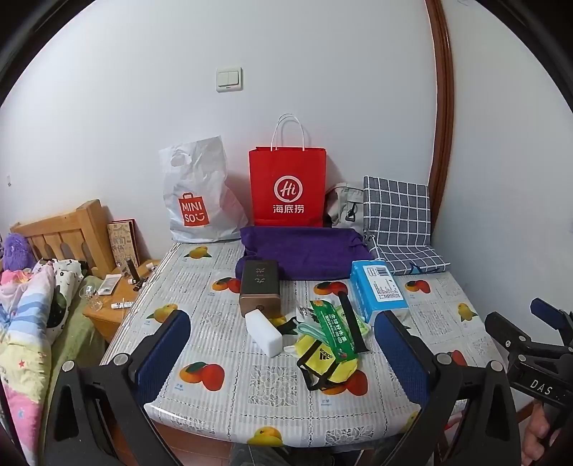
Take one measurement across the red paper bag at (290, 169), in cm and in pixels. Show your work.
True size ≈ 22.6 cm
Endpoints: (249, 169), (325, 170)
Size in pixels = √((325 − 249)² + (170 − 169)²) = 76 px
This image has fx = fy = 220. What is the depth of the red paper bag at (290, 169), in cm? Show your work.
Depth = focal length × true size / size in pixels = 220 × 22.6 / 76 = 65.4 cm
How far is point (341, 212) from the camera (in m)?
0.705
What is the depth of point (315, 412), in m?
0.273
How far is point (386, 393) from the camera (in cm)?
28.7
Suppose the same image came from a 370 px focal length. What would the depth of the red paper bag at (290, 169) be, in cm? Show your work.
Depth = focal length × true size / size in pixels = 370 × 22.6 / 76 = 110.0 cm
